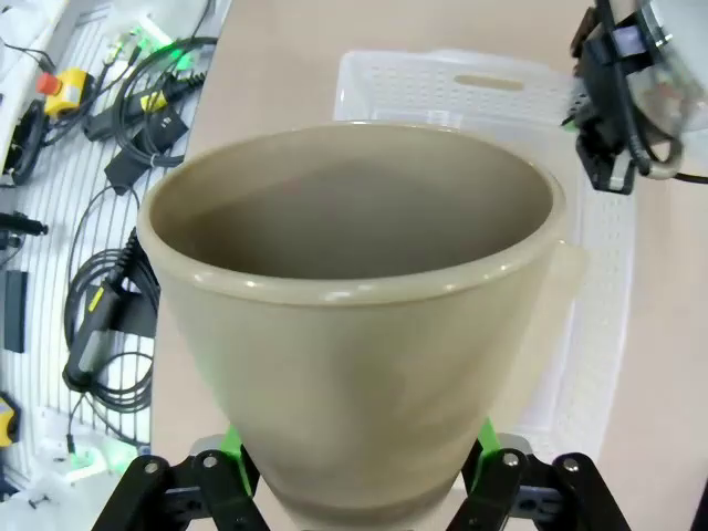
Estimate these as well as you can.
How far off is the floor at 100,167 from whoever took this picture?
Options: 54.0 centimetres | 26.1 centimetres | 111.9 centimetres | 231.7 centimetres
54.0 centimetres
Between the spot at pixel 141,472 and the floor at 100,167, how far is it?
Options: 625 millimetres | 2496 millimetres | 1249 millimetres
625 millimetres
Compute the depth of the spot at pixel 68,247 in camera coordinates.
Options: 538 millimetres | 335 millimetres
538 millimetres
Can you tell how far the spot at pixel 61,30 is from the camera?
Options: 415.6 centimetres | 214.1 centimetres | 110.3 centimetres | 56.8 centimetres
56.8 centimetres
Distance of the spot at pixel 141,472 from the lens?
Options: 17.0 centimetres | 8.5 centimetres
8.5 centimetres
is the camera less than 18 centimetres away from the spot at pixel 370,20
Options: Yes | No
No
